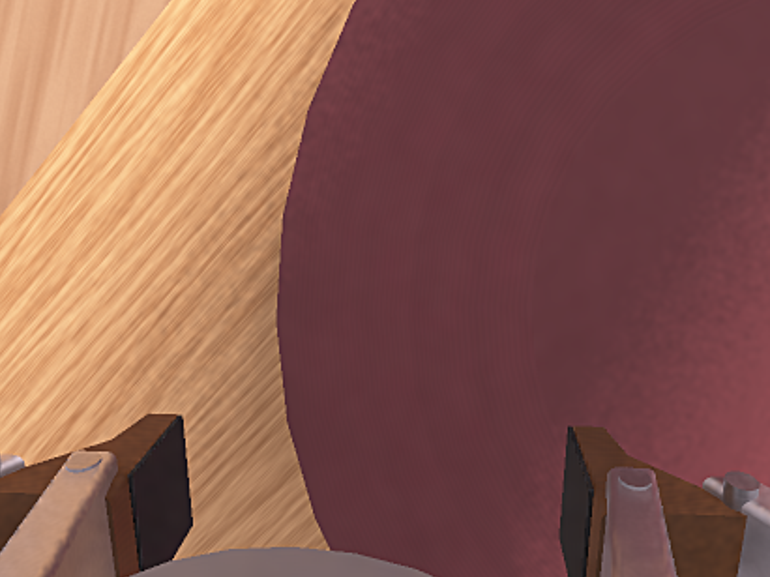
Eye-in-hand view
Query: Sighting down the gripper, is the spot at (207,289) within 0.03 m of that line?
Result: No.
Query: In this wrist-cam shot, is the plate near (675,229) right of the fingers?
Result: Yes.
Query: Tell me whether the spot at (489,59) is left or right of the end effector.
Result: Going by the photo, right.
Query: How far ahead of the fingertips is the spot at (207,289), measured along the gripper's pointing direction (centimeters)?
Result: 4.3 cm along the approach axis.
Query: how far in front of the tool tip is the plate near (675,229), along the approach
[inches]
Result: About 1.3 in, forward only.
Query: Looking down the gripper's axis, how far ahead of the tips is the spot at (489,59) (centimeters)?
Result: Around 3.1 cm to go.
